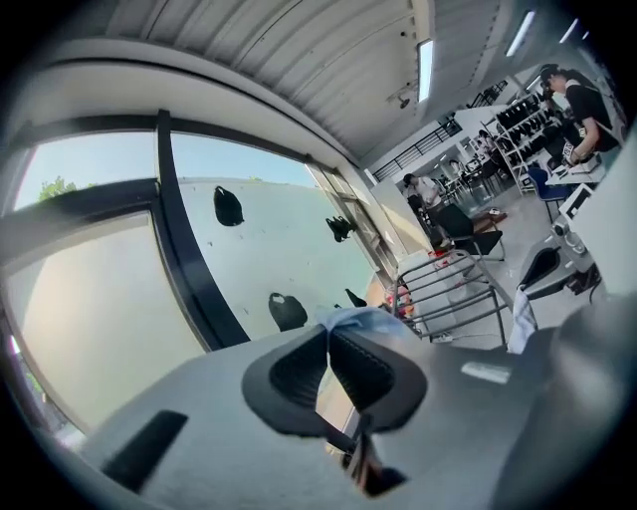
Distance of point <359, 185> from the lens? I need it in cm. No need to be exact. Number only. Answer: 243
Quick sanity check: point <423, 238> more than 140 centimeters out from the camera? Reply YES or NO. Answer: YES
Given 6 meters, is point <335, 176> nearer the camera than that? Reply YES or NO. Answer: YES
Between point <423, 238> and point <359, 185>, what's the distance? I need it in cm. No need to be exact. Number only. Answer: 138
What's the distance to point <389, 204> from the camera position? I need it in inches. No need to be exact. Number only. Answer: 91
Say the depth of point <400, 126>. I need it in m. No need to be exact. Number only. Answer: 2.51
